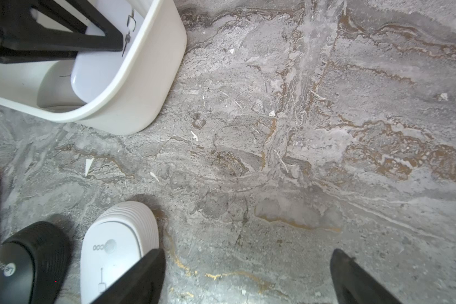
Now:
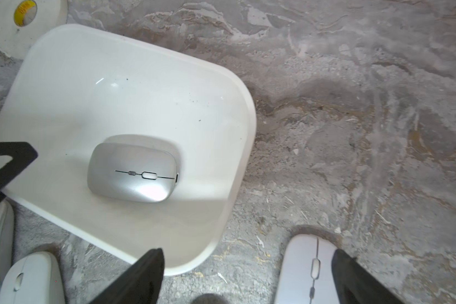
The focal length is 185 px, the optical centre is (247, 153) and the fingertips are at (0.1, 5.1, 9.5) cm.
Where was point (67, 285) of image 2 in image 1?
[2, 206]
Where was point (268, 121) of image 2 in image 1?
[207, 31]
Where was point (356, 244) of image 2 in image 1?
[291, 123]
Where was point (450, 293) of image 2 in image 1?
[396, 159]
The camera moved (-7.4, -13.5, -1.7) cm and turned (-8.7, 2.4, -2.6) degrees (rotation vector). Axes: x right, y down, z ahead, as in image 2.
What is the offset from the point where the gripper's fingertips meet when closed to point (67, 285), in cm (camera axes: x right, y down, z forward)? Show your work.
Match in image 1: (2, 206)
Lens distortion: small
Corrected for the turn = (2, 206) rotated by (8.7, -2.4, 2.6) degrees = (-15, 167)
Disparity in y = 167 − 285 = -118 px
Pixels from centre = 167 − 153 = 14 px
Depth = (focal length × move down − pixels from centre × move ahead) ÷ disparity = (185 × (-13.5) − 14 × (-1.7)) ÷ (-118) = (-2497.5 − (-23.8)) ÷ (-118) = -2473.7 ÷ (-118) = 21.0 cm
Right of the camera ≈ -20.4 cm
Down from the camera ≈ 14.1 cm
Offset = (right, down, depth) − fingertips = (-20.4, 14.1, 21.0) − (0.1, 5.1, 9.5) = (-20.5, 9.0, 11.5) cm
Between the fingers? no
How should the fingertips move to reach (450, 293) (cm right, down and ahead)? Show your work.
Match in image 1: (396, 159)
Lens distortion: small
Corrected for the turn = (396, 159) rotated by (8.7, -2.4, 2.6) degrees = (384, 137)
Disparity in y = 137 − 293 = -156 px
Pixels from centre = 137 − 153 = -16 px
Depth = (focal length × move down − pixels from centre × move ahead) ÷ disparity = (185 × (-13.5) − (-16) × (-1.7)) ÷ (-156) = (-2497.5 − 27.2) ÷ (-156) = -2524.7 ÷ (-156) = 16.2 cm
Right of the camera ≈ 17.9 cm
Down from the camera ≈ 11.5 cm
Offset = (right, down, depth) − fingertips = (17.9, 11.5, 16.2) − (0.1, 5.1, 9.5) = (17.8, 6.4, 6.7) cm
Between the fingers? no
